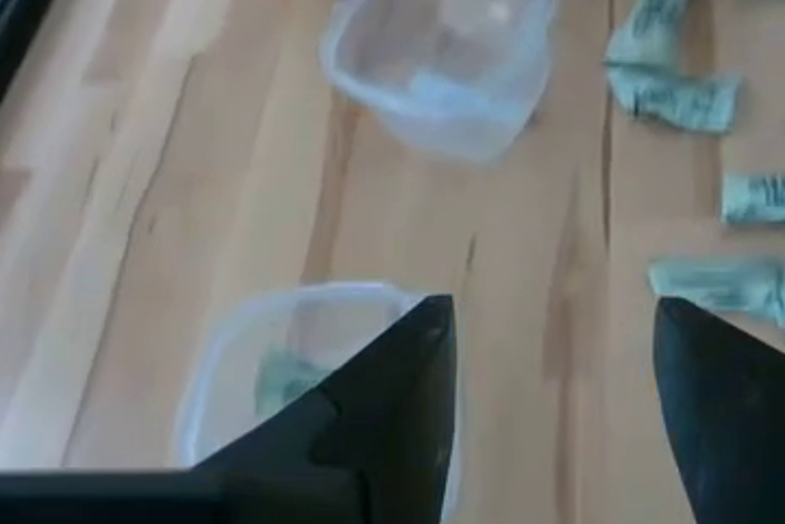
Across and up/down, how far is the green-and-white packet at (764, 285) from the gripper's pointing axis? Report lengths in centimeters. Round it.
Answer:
8 to the right, then 5 down
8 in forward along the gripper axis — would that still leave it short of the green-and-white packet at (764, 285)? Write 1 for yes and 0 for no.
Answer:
0
